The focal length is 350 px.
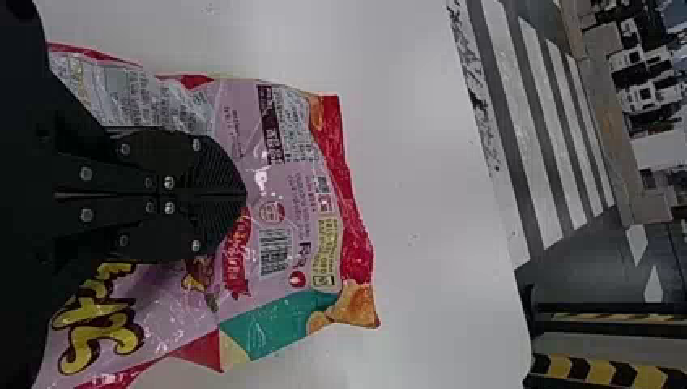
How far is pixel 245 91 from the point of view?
21.4cm

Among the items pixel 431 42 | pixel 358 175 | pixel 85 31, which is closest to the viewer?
pixel 85 31

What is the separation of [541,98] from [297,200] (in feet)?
13.29

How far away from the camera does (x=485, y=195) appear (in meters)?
0.49

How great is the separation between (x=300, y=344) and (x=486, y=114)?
2.56 m

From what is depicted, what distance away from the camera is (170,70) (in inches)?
8.72

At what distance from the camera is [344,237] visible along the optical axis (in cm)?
23.0

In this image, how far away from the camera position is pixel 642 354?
180.2cm

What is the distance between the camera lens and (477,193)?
0.47m

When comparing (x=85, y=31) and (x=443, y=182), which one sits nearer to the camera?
(x=85, y=31)

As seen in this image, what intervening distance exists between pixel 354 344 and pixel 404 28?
36.5cm

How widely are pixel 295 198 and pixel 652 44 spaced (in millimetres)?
10235

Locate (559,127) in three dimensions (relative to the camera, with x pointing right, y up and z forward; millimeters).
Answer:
(2306, 720, 3825)

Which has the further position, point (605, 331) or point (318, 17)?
point (605, 331)

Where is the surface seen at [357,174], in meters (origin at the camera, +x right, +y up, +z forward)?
(0.007, 0.017, 0.318)

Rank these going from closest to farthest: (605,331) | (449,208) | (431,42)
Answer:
(449,208) → (431,42) → (605,331)

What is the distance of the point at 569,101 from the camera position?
4.42 m

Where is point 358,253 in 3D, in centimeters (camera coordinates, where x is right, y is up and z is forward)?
(0.7, -4.1, 23.5)

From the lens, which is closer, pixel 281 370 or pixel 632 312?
pixel 281 370

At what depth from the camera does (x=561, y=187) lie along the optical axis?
3394mm

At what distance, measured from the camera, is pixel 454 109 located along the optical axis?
1.568 feet

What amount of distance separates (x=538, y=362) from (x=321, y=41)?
2.31 metres

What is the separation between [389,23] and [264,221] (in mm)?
315
